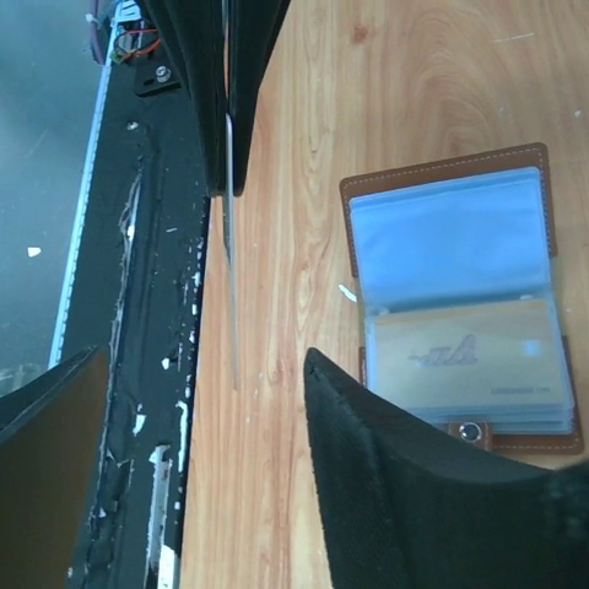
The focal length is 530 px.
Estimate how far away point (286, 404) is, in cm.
31.9
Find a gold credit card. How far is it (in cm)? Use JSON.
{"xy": [465, 356], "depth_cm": 26.9}
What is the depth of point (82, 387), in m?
0.120
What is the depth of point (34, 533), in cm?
9.2
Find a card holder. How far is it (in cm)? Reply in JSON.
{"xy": [448, 220], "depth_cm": 27.6}
